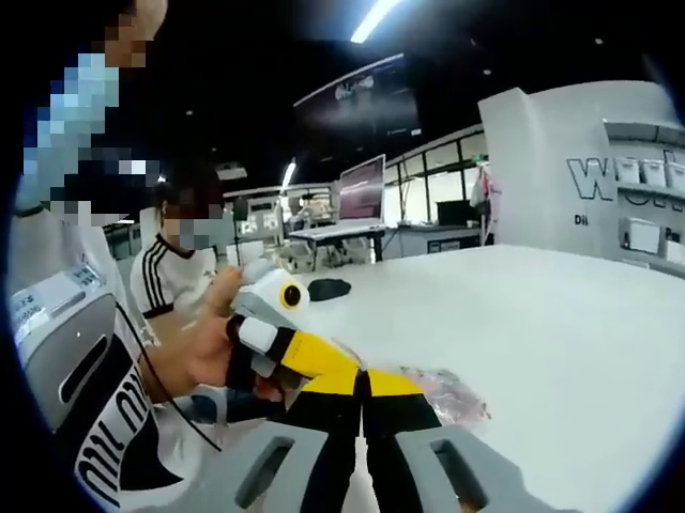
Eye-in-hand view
Question: How far does the spot at (304, 345) lie from the point of view of this shot, in inches? A rough figure will do.
Answer: 6 inches.

Question: Say whether the spot at (423, 269) is located less than 10 inches from the camera that shot this. (Y/N)
Answer: N.

Question: quick q: the spot at (374, 233) under 72 inches from the cam? (Y/N)
Answer: Y.

Question: how much deeper in the frame is the spot at (299, 211) than the spot at (473, 188)
(in inches) A rough figure will do.
Answer: 105 inches.

Question: In this picture, how far from the camera is the spot at (353, 84), in inches? A rough figure will do.
Answer: 25 inches.

Question: Checking: how far is the spot at (468, 185) from my camera right now, in inches? A rough figure will do.
Answer: 131 inches.

Question: how far is the spot at (304, 345) from the spot at (374, 233) in real life
(in inches) A rough figure will do.
Answer: 27 inches.

Question: Estimate the distance that separates the spot at (353, 84) and the spot at (473, 188). (in inches) A rough figure will do.
Answer: 90 inches.

